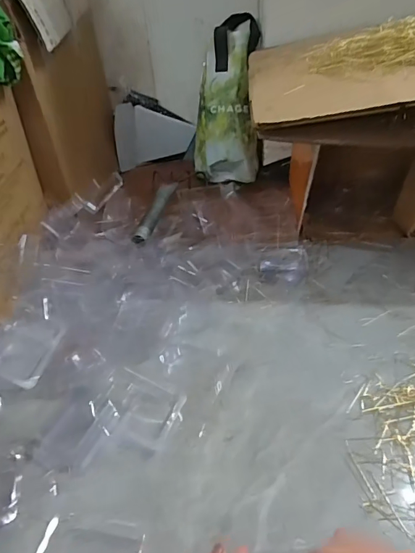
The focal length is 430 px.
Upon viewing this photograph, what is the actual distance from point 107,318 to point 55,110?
379 mm

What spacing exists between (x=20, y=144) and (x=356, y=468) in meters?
0.647

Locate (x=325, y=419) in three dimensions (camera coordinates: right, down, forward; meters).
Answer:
(0.125, 0.152, 0.455)

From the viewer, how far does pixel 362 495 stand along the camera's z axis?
0.388m

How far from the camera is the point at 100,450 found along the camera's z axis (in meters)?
0.435

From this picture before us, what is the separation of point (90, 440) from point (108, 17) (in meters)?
0.871

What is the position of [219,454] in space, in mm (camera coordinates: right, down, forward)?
(12, 177, 427)

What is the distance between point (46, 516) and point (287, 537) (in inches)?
8.48

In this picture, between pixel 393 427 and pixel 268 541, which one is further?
pixel 393 427

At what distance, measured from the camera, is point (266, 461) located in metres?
0.418

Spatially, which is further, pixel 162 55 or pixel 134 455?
pixel 162 55

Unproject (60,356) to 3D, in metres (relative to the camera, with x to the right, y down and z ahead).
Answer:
(-0.176, 0.096, 0.513)

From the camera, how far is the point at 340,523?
367 mm

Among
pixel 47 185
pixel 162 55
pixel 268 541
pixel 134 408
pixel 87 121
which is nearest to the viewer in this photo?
pixel 268 541

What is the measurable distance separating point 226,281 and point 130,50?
63.4 cm

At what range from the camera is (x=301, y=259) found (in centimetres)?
66.0

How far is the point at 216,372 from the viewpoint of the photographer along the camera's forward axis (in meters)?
0.505

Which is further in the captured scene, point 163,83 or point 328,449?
point 163,83

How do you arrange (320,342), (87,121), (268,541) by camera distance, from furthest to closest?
(87,121), (320,342), (268,541)

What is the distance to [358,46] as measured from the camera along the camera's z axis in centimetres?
63.6

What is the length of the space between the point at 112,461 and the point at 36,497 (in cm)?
7.4

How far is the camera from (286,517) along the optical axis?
1.233 feet

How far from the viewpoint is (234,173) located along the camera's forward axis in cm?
92.7
